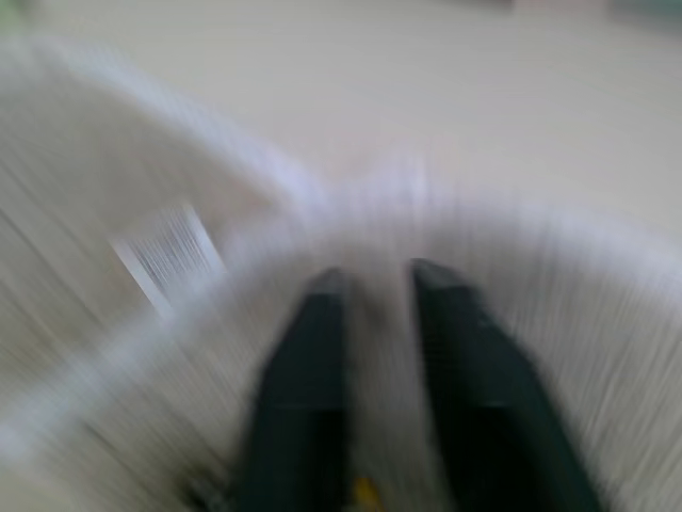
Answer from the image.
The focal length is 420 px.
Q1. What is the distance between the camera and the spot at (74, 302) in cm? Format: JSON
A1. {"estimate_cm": 13.3}

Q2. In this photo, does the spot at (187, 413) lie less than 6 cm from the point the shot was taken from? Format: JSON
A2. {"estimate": false}

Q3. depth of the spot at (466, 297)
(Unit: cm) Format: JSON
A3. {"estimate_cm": 7.7}

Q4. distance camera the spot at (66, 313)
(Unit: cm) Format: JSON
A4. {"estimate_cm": 13.1}

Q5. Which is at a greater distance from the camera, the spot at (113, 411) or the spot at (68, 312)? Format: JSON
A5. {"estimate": "spot at (68, 312)"}

